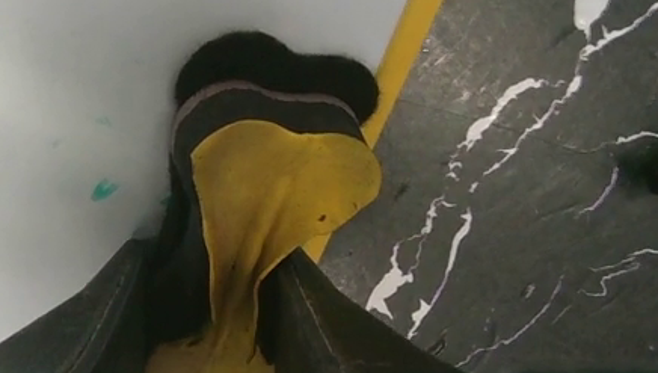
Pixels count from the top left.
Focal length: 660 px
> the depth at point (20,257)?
15.4 cm, roughly.
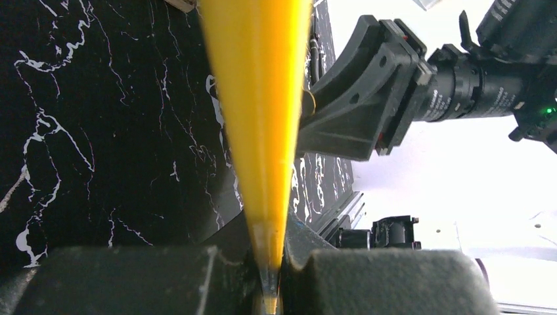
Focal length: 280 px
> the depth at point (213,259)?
3.6 cm, roughly.
